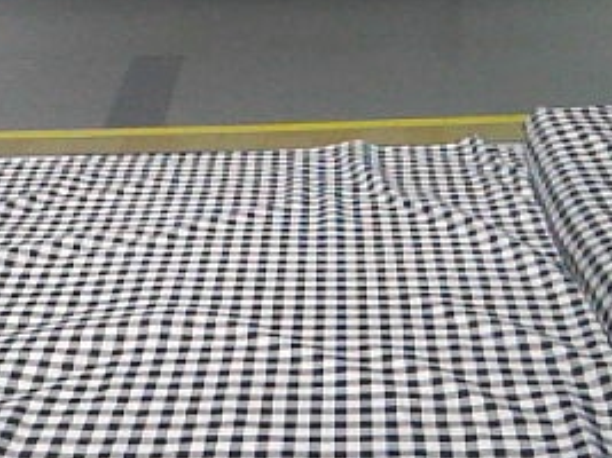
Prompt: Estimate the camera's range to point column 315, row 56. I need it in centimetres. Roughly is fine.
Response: Its depth is about 377 centimetres.

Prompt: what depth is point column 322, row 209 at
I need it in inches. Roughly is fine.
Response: It's about 52 inches away.

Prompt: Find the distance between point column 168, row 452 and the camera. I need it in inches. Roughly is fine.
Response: 35 inches or so.

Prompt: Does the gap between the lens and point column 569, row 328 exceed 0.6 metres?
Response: yes

